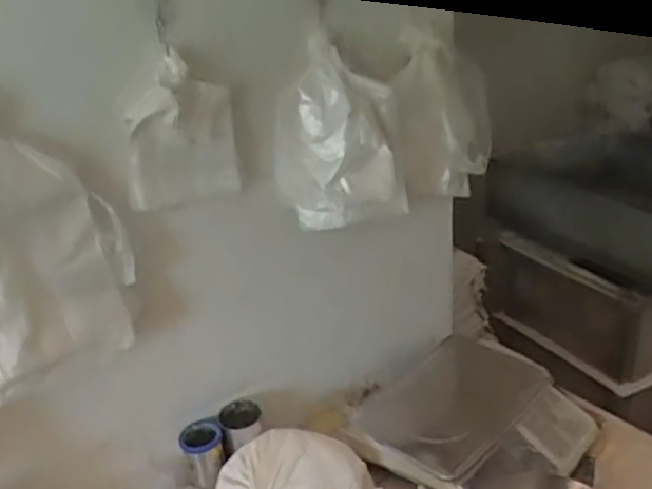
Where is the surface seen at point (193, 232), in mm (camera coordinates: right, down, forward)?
(-202, -19, 980)

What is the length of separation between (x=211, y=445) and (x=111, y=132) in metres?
0.51

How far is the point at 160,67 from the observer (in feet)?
2.79

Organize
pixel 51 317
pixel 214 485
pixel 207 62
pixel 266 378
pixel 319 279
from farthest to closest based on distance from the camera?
pixel 266 378, pixel 319 279, pixel 214 485, pixel 207 62, pixel 51 317

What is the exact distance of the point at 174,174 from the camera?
0.90 metres

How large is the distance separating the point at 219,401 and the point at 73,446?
259mm

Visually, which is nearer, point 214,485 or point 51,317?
point 51,317

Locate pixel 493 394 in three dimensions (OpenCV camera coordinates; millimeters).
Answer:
(307, 276, 1177)

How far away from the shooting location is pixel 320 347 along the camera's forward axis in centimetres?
127.3

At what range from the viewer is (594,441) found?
110.9 cm

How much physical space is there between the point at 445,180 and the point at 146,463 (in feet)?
2.22

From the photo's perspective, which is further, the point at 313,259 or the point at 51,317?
the point at 313,259

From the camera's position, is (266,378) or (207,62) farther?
(266,378)

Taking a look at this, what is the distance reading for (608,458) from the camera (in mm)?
1090

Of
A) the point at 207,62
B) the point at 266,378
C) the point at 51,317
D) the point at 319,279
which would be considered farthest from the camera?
the point at 266,378

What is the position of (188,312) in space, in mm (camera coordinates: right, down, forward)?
(-228, 113, 1063)

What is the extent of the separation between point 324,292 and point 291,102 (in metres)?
0.38

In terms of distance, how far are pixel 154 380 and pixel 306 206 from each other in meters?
0.39

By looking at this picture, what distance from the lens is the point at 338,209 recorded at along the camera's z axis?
99.1 cm

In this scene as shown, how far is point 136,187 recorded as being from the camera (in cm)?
84.9

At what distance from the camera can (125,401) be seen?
1036 millimetres

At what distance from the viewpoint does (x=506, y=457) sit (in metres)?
1.05

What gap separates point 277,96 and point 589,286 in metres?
0.92
